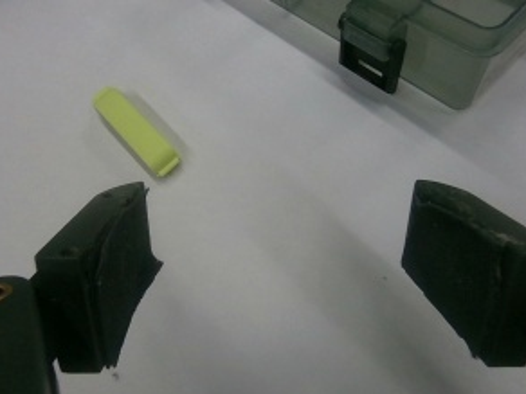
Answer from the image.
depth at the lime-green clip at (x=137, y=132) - 17 cm.
